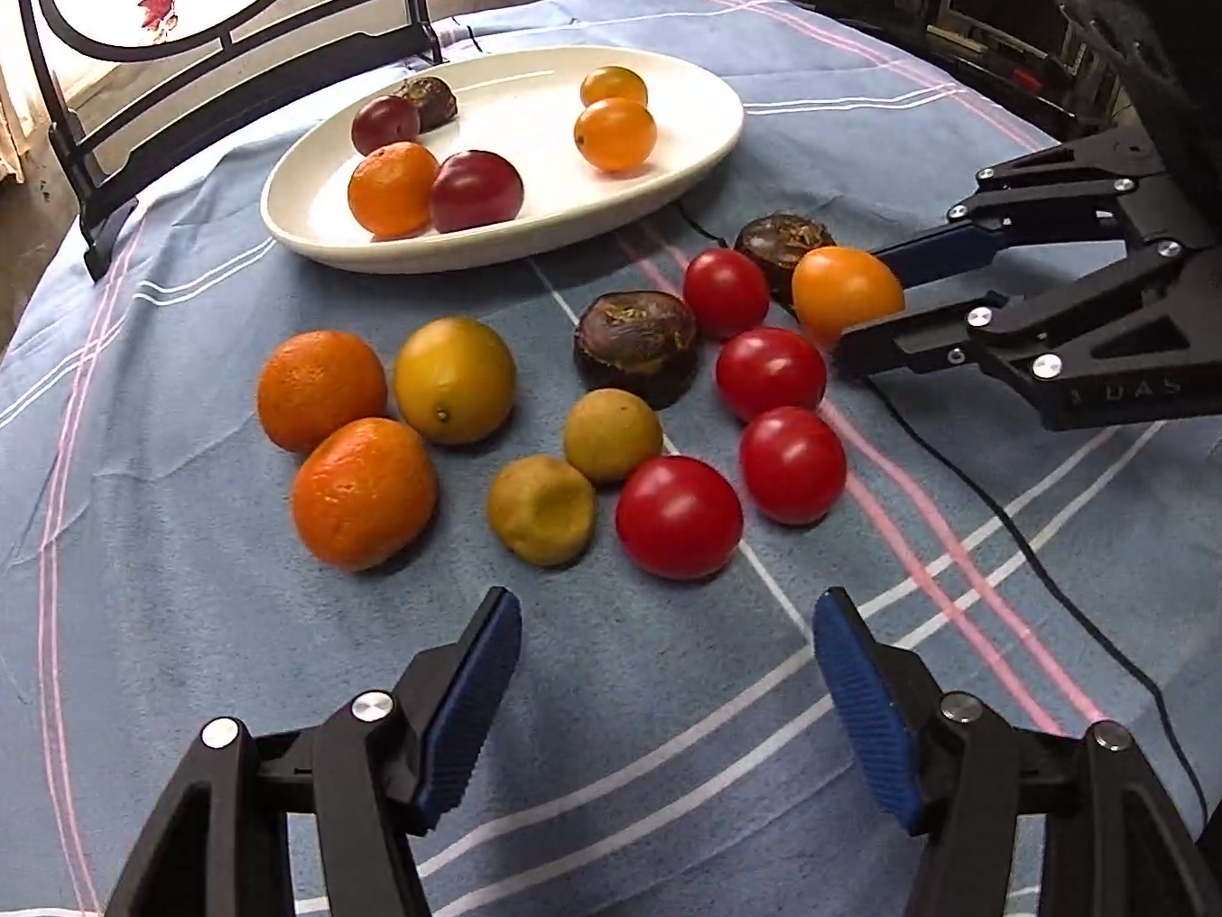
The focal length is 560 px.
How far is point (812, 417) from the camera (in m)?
0.142
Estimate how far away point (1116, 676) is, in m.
0.113
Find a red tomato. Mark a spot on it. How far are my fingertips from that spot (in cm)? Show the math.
Where the fingertips would meet: at (664, 603), depth ≈ 13.1 cm
Red tomato: at (679, 518), depth ≈ 12.4 cm
Forward = object depth − fingertip depth = 12.4 − 13.1 = -0.7 cm
Right of the fingertips ≈ 0.3 cm
Down from the fingertips ≈ -2.1 cm
Total distance = √(forward² + right² + down²) = √((-0.7)² + 0.3² + (-2.1)²) = 2.2 cm
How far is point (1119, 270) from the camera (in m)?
0.099
